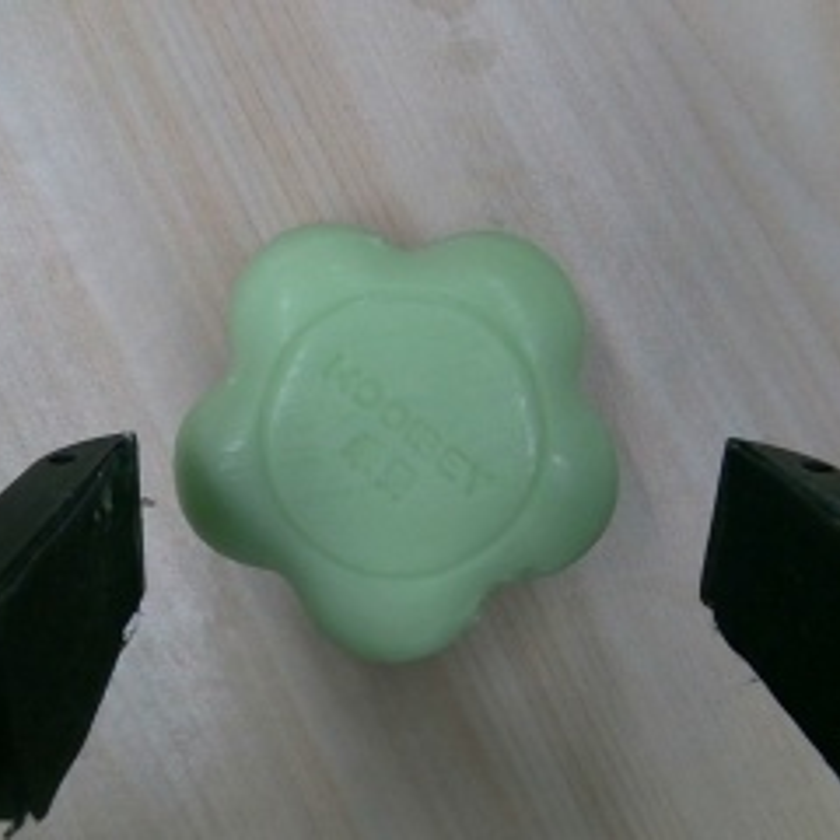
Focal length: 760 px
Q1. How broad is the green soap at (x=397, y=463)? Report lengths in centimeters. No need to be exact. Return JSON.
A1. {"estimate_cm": 6}

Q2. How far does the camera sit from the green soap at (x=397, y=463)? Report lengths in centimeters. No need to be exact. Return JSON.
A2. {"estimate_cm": 10}

